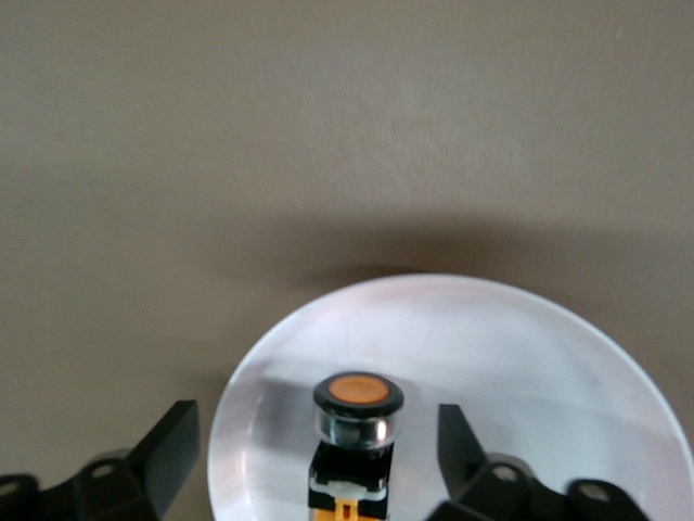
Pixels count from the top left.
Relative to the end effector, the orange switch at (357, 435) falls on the right.
